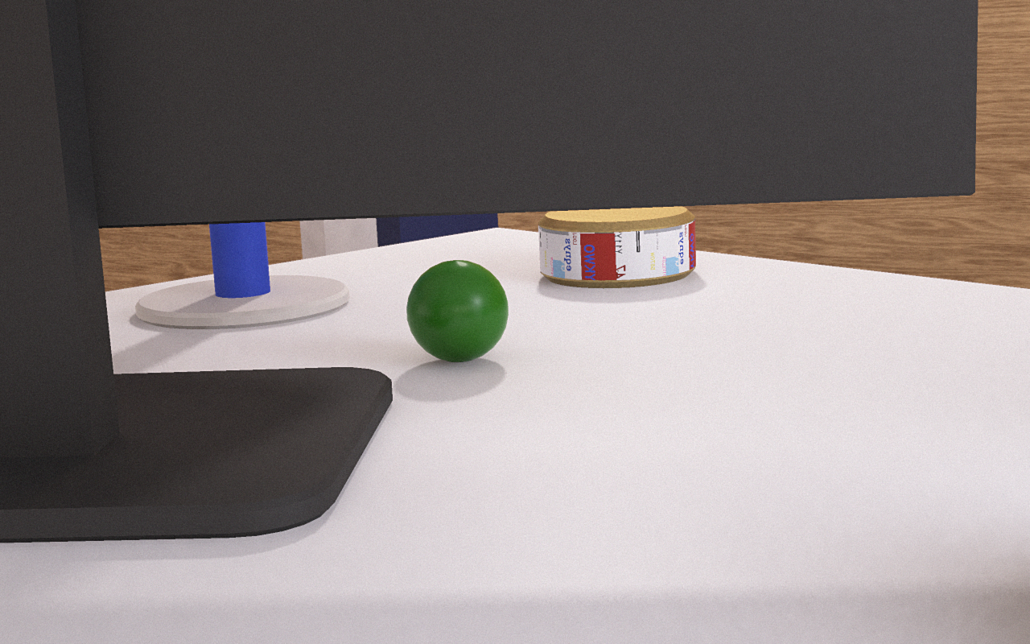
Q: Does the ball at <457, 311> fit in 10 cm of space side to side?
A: yes
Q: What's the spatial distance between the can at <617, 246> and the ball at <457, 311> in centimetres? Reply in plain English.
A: Best guess: 18.6 cm.
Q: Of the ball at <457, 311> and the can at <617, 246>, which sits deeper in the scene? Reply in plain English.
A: The farther one is the can.
